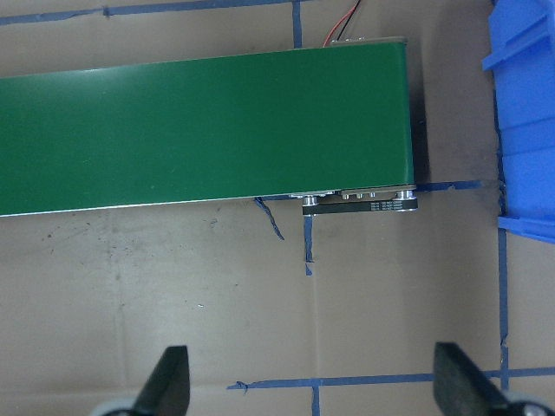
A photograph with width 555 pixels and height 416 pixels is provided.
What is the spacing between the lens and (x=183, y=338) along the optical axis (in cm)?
51.4

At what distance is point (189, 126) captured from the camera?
0.43 metres

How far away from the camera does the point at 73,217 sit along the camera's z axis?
51.0 cm

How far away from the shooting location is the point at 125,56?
19.60 inches

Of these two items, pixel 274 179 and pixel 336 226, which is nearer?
pixel 274 179

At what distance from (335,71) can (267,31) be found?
0.409ft

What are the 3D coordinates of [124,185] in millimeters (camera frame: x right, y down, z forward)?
(-166, -24, 432)

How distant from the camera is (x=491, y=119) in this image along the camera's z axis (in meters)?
0.49

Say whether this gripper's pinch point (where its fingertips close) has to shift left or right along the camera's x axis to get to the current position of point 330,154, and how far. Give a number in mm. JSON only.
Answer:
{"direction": "right", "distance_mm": 42}

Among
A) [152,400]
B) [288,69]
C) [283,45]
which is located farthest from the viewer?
[283,45]

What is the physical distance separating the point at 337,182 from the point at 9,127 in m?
0.36

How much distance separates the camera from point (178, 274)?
1.673 feet

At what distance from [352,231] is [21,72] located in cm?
46.0

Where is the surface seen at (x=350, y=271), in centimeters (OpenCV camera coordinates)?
(8.9, 7.9, 50.2)

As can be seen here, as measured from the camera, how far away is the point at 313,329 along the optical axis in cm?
50.8

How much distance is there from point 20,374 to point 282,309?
13.96 inches

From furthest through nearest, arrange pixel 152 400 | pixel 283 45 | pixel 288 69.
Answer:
pixel 283 45
pixel 288 69
pixel 152 400

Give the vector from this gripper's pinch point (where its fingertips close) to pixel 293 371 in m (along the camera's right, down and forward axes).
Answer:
(0.006, 0.150, 0.351)

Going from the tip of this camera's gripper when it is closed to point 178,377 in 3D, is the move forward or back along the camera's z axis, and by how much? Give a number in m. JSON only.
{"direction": "back", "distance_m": 0.028}

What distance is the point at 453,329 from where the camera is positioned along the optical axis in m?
0.50

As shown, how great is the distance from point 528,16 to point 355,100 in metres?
0.18

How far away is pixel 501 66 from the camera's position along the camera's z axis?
0.46 metres

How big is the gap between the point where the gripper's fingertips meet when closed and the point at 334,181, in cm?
28.0

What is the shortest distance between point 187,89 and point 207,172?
0.09 metres

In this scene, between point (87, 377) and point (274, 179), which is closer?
point (274, 179)

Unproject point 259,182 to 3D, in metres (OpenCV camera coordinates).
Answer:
(-0.021, -0.027, 0.427)

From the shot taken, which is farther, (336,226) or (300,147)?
(336,226)
